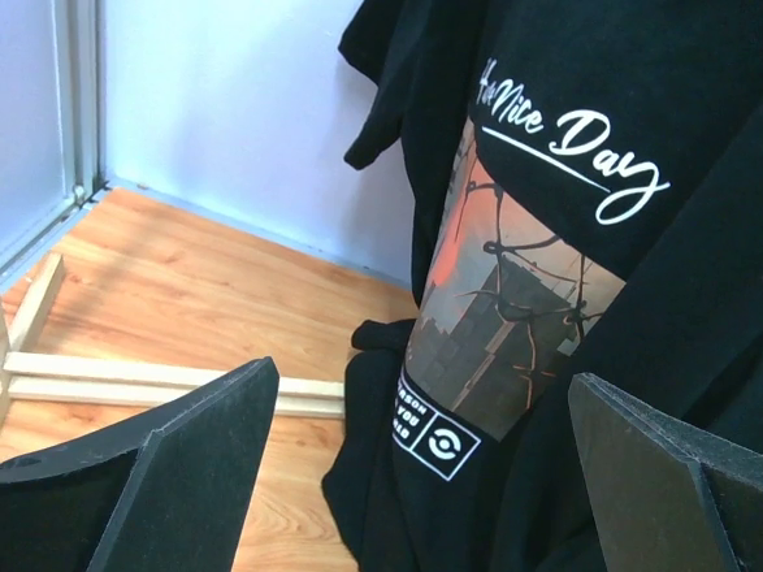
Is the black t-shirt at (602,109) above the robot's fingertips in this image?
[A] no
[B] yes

B

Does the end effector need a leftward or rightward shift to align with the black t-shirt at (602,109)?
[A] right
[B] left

A

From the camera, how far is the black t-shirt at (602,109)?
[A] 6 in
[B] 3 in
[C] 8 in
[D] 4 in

C

